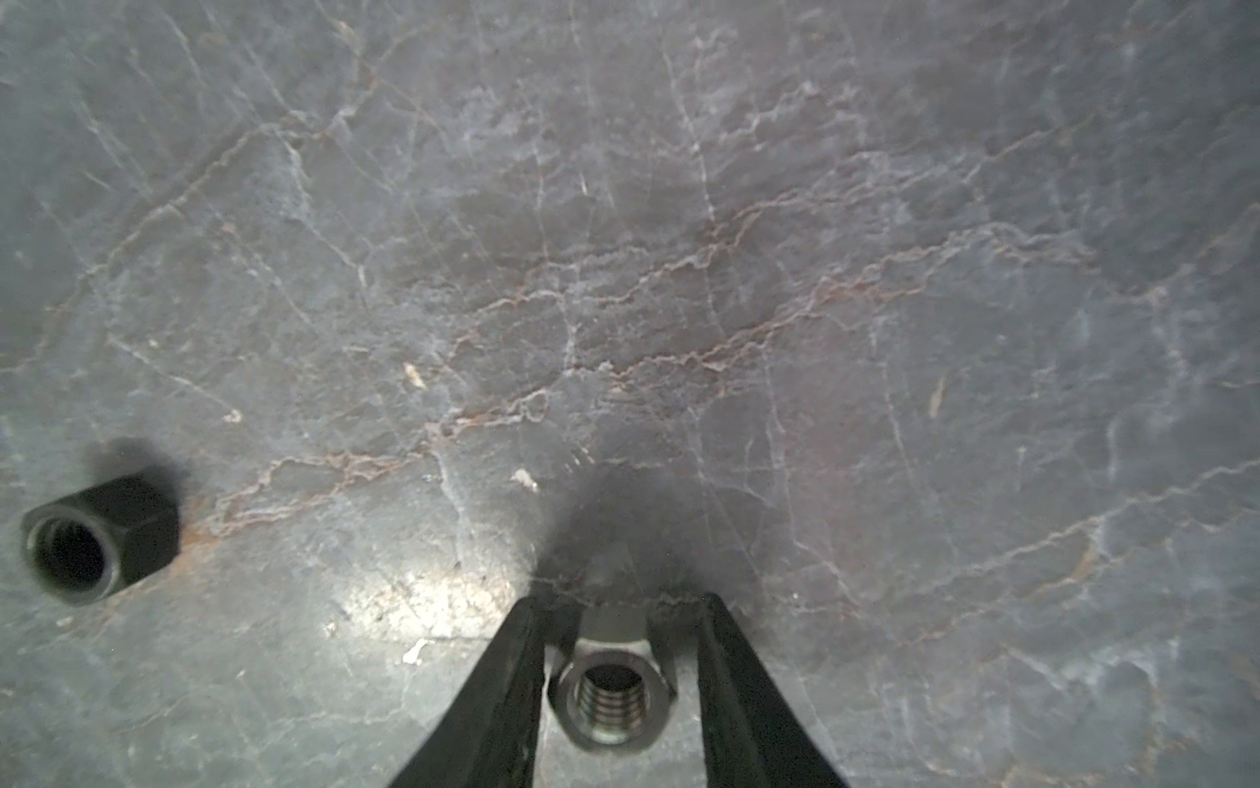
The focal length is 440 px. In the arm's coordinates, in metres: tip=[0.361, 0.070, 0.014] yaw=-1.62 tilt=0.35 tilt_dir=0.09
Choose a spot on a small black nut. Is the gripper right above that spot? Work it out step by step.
Small black nut: at (102, 537)
Spot straight below the gripper: (614, 629)
Offset right in the picture ≈ -0.100 m
Offset up in the picture ≈ 0.022 m
Picture right, in the arm's axes = (cos(yaw), sin(yaw)) = (cos(-1.62), sin(-1.62)) = (-0.049, -0.999)
Picture up, in the arm's axes = (-sin(yaw), cos(yaw)) = (0.999, -0.049)
Move = offset right · picture right + offset up · picture up = -0.100 · (-0.049, -0.999) + 0.022 · (0.999, -0.049) = (0.027, 0.099) m
New position = tip + move = (0.361, 0.070) + (0.027, 0.099) = (0.388, 0.169) m
Length of the move = √(0.027² + 0.099²) = 0.103 m
Lined up (within 0.02 m)? 0.103 ≥ 0.02, so no
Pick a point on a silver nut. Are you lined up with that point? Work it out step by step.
Silver nut: at (610, 691)
Spot straight below the gripper: (614, 629)
Offset right in the picture ≈ 0.000 m
Offset up in the picture ≈ -0.012 m
Picture right, in the arm's axes = (cos(yaw), sin(yaw)) = (cos(-1.62), sin(-1.62)) = (-0.049, -0.999)
Picture up, in the arm's axes = (-sin(yaw), cos(yaw)) = (0.999, -0.049)
Move = offset right · picture right + offset up · picture up = 0.000 · (-0.049, -0.999) + (-0.012) · (0.999, -0.049) = (-0.012, 0.001) m
New position = tip + move = (0.361, 0.070) + (-0.012, 0.001) = (0.349, 0.071) m
Length of the move = √((-0.012)² + 0.001²) = 0.012 m
Lined up (within 0.02 m)? 0.012 < 0.02, so yes
